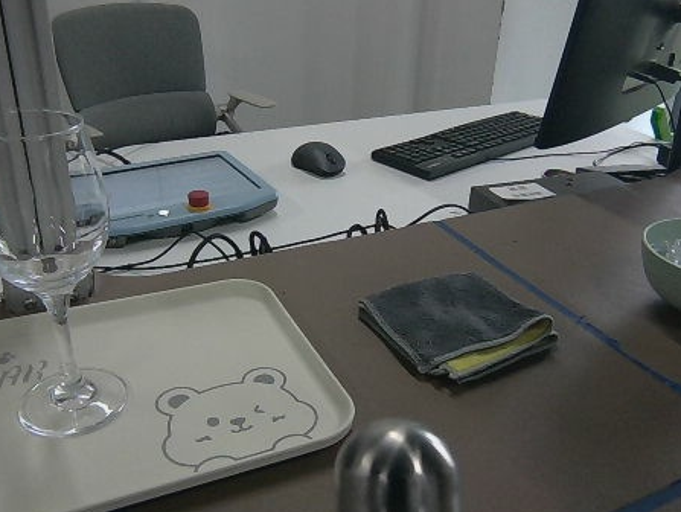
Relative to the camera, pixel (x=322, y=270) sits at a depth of 67.4 cm.
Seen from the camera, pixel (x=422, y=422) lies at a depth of 48.1 cm.
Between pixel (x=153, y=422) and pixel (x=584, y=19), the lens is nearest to pixel (x=153, y=422).
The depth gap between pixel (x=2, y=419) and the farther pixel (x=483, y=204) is 49.3 cm.
